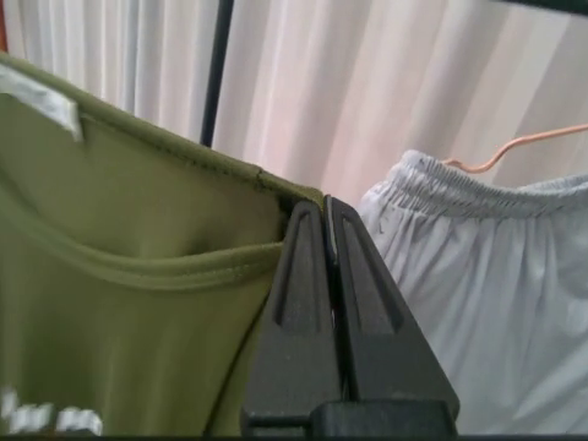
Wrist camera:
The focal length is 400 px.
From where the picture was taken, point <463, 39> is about 98.5 cm away.
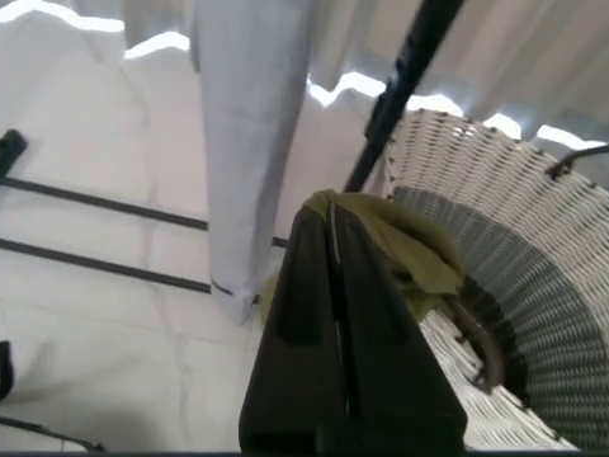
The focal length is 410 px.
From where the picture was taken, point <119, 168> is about 93.9 cm away.
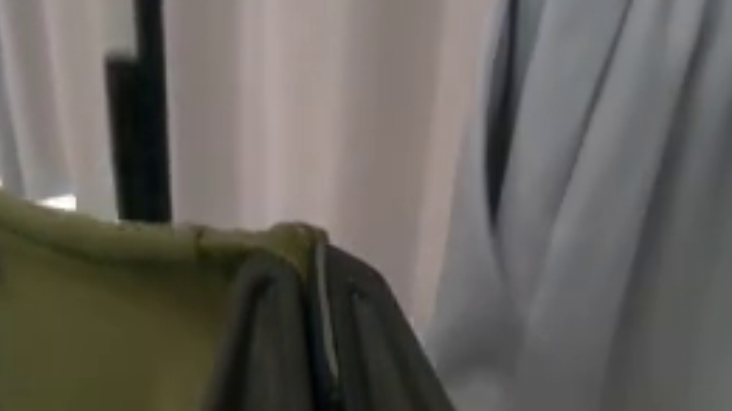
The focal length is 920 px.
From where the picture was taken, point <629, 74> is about 30.2 cm away.
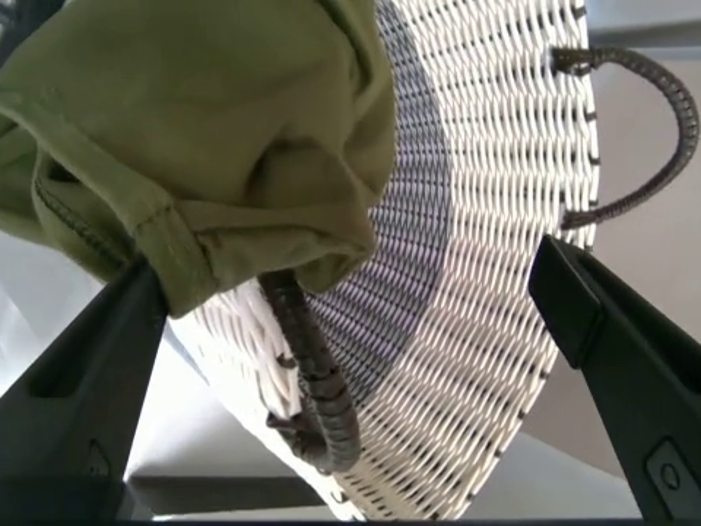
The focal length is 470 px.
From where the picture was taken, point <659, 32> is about 109.0 cm away.
